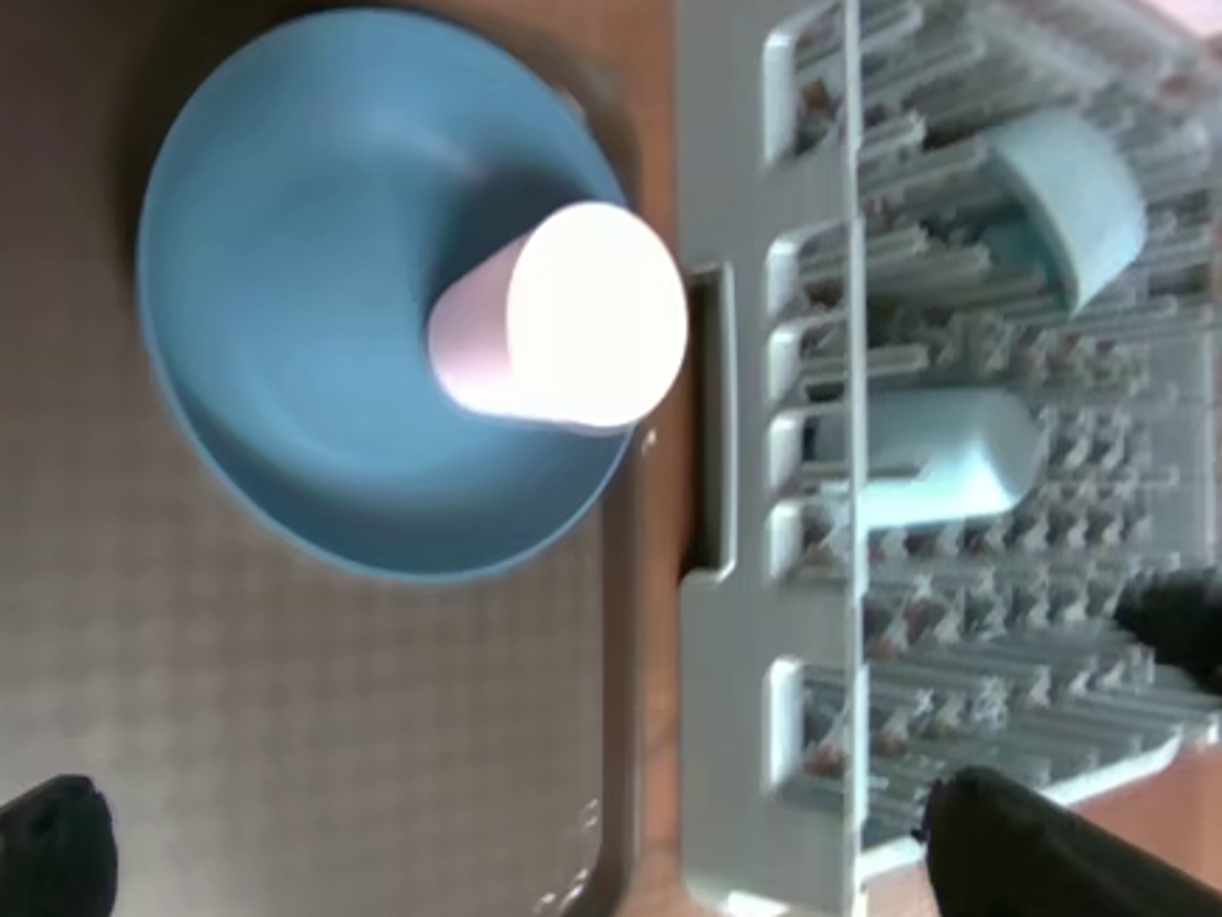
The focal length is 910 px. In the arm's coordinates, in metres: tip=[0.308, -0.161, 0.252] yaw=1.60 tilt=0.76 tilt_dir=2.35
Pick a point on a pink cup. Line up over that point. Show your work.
Pink cup: pixel (559, 323)
Where the gripper would land: (74, 616)
Gap right in the picture ≈ 0.132 m
Gap up in the picture ≈ 0.099 m
Picture right, in the arm's axes = (cos(yaw), sin(yaw)) = (cos(1.60), sin(1.60)) = (-0.029, 1.000)
Picture up, in the arm's axes = (-sin(yaw), cos(yaw)) = (-1.000, -0.029)
Move = gap right × picture right + gap up × picture up = 0.132 × (-0.029, 1.000) + 0.099 × (-1.000, -0.029) = (-0.103, 0.129) m
Goal = tip + move = (0.308, -0.161) + (-0.103, 0.129) = (0.205, -0.032) m
Distance to move = √((-0.103)² + 0.129²) = 0.165 m
Lined up already (within 0.02 m)? 0.165 ≥ 0.02, so no
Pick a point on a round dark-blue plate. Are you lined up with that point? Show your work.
Round dark-blue plate: pixel (374, 150)
Where the gripper would land: (74, 616)
Gap right in the picture ≈ 0.100 m
Gap up in the picture ≈ 0.178 m
Picture right, in the arm's axes = (cos(yaw), sin(yaw)) = (cos(1.60), sin(1.60)) = (-0.029, 1.000)
Picture up, in the arm's axes = (-sin(yaw), cos(yaw)) = (-1.000, -0.029)
Move = gap right × picture right + gap up × picture up = 0.100 × (-0.029, 1.000) + 0.178 × (-1.000, -0.029) = (-0.181, 0.095) m
Goal = tip + move = (0.308, -0.161) + (-0.181, 0.095) = (0.127, -0.066) m
Distance to move = √((-0.181)² + 0.095²) = 0.204 m
Lined up (within 0.02 m)? 0.204 ≥ 0.02, so no
